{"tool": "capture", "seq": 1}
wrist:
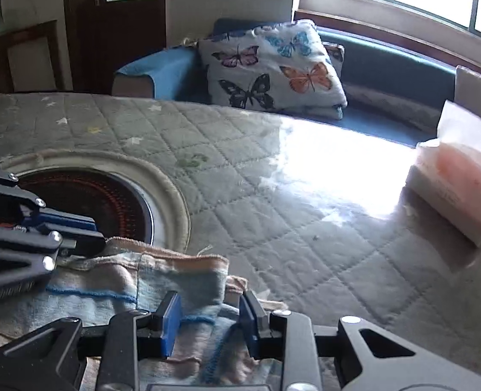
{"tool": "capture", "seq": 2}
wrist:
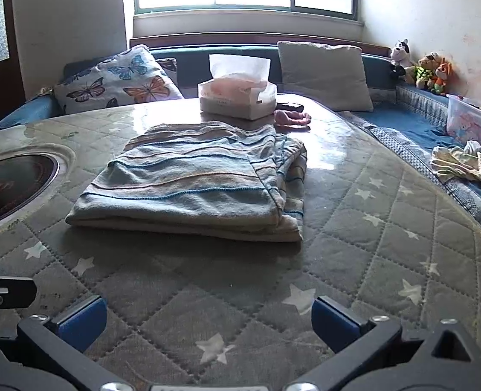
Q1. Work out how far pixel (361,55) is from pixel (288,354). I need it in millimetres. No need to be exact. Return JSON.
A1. {"answer_mm": 2295}

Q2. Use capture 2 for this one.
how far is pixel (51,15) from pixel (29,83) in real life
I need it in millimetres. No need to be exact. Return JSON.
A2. {"answer_mm": 503}

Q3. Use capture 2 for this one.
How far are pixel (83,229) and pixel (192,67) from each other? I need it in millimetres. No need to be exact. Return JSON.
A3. {"answer_mm": 1774}

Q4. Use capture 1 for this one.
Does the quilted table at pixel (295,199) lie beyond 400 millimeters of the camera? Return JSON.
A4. {"answer": false}

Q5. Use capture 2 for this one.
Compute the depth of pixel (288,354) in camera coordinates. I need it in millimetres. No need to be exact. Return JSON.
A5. {"answer_mm": 162}

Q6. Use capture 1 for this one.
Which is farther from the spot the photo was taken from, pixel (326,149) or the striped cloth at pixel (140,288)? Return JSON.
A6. {"answer": "pixel (326,149)"}

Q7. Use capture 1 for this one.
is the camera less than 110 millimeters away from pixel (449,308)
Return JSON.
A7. {"answer": false}

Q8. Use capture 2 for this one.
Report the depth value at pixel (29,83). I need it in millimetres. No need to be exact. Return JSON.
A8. {"answer_mm": 1722}

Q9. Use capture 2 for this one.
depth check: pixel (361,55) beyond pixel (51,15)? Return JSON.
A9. {"answer": true}

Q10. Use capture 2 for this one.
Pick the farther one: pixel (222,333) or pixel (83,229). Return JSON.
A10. {"answer": "pixel (83,229)"}

